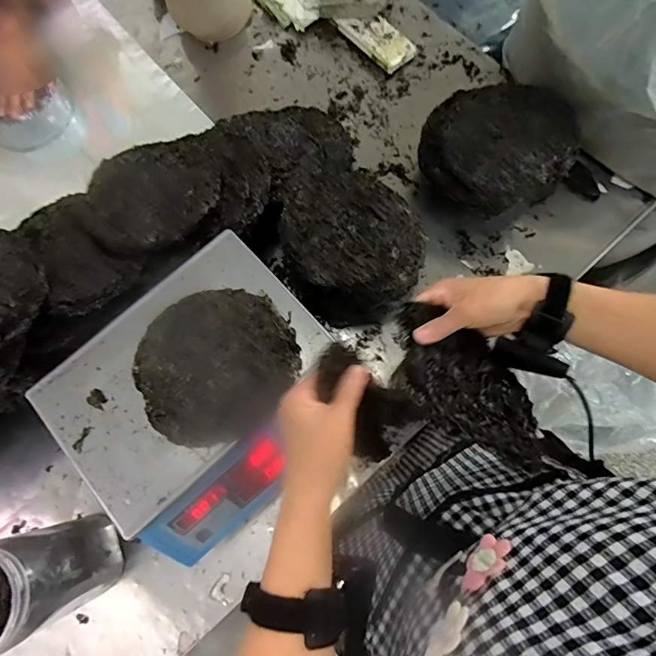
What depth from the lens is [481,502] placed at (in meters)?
0.407

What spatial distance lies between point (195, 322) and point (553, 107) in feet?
2.055

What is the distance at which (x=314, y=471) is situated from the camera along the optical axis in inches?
13.51

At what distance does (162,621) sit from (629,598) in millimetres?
674

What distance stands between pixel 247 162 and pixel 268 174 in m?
0.040

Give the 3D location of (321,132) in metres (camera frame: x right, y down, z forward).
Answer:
(-0.012, -0.363, 0.805)

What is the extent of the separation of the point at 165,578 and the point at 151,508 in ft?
0.795

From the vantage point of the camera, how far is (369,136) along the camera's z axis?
86.1cm

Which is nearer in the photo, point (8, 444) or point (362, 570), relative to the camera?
point (362, 570)

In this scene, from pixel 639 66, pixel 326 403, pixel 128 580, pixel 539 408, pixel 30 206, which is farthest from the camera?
pixel 539 408

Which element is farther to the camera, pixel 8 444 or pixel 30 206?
pixel 30 206

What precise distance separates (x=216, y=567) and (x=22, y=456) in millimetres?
381

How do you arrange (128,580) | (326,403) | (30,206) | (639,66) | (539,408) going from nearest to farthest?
(326,403) < (639,66) < (128,580) < (30,206) < (539,408)

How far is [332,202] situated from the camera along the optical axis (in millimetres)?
665

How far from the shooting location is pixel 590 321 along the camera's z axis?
38.7 cm

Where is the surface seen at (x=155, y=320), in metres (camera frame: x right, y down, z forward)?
(-0.219, -0.010, 0.551)

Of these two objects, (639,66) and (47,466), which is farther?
(47,466)

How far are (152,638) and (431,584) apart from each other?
540mm

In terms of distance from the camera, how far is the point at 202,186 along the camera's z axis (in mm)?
631

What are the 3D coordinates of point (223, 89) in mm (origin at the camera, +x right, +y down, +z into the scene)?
(-223, -511, 930)

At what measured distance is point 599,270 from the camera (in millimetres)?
1216

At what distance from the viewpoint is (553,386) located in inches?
39.15

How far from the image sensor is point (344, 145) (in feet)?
2.608
